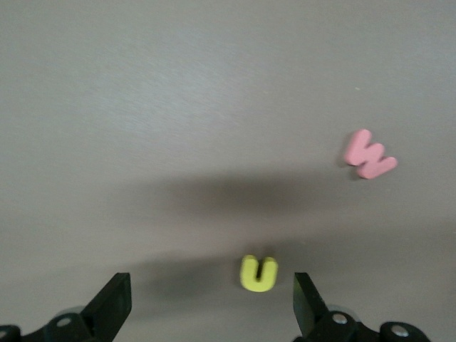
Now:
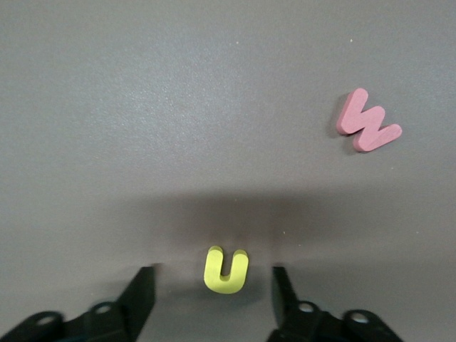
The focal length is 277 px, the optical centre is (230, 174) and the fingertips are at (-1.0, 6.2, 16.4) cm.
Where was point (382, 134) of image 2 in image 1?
[382, 165]
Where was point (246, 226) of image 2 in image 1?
[274, 239]
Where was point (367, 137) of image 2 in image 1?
[369, 168]
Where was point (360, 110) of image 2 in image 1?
[364, 147]
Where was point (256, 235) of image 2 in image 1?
[281, 246]
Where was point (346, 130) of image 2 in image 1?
[353, 163]
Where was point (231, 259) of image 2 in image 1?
[262, 264]
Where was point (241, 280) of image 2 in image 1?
[271, 282]
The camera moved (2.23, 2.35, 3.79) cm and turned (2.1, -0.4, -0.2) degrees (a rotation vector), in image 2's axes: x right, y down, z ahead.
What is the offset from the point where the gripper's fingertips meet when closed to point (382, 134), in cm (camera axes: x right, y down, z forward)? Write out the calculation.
In image 1: (382, 165)
Lens distortion: small
Without the rotation = (382, 165) rotated by (-2.1, 0.4, 0.2) degrees = (384, 176)
Disparity in y = 176 - 134 = 42 px
Pixels from centre = 176 - 174 = 2 px
Depth = (focal length · move down - pixels from centre · move ahead) / disparity = (277 · 2.35 - 2 · 3.79) / 42 = (650.95 - 7.58) / 42 = 643.37 / 42 = 15.3 cm
Right of the camera = (x - centre x) · depth / focal length = (382 - 230) · 15.3 / 277 = 8.4 cm
Down from the camera = (y - centre y) · depth / focal length = (134 - 174) · 15.3 / 277 = -2.2 cm
From the fingertips = (right, down, depth) - fingertips = (8.4, -2.2, 15.3) - (-1.0, 6.2, 16.4) = (9.4, -8.4, -1.1) cm
Would closing now pinch that exact spot? no
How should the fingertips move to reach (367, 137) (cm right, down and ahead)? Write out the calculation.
In image 1: (369, 168)
Lens distortion: small
Without the rotation = (369, 168) rotated by (-2.1, 0.4, 0.2) degrees = (371, 179)
Disparity in y = 179 - 137 = 42 px
Pixels from centre = 179 - 174 = 5 px
Depth = (focal length · move down - pixels from centre · move ahead) / disparity = (277 · 2.35 - 5 · 3.79) / 42 = (650.95 - 18.95) / 42 = 632 / 42 = 15.0 cm
Right of the camera = (x - centre x) · depth / focal length = (367 - 230) · 15.0 / 277 = 7.4 cm
Down from the camera = (y - centre y) · depth / focal length = (137 - 174) · 15.0 / 277 = -2.0 cm
From the fingertips = (right, down, depth) - fingertips = (7.4, -2.0, 15.0) - (-1.0, 6.2, 16.4) = (8.4, -8.2, -1.4) cm
Would closing now pinch that exact spot? no
